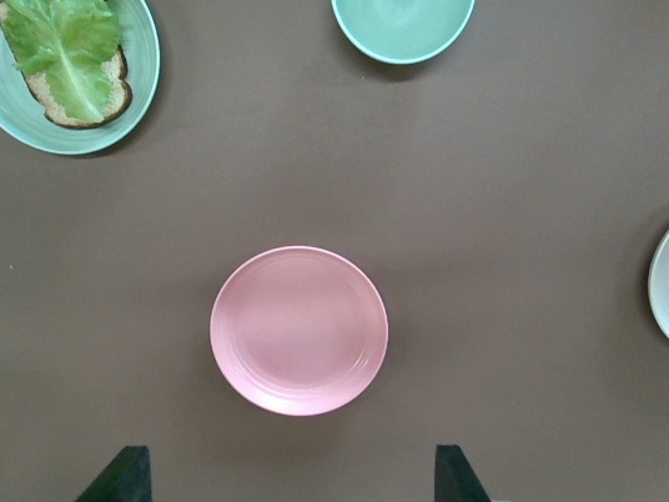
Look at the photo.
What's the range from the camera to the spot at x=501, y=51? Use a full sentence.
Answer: In camera coordinates, the spot at x=501, y=51 has a depth of 51.4 cm.
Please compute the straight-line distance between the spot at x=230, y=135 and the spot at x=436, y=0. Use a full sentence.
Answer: The segment joining the spot at x=230, y=135 and the spot at x=436, y=0 has a length of 24.8 cm.
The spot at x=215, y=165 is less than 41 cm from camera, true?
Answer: no
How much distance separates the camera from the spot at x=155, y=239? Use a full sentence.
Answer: Measured from the camera, the spot at x=155, y=239 is 53.8 cm away.
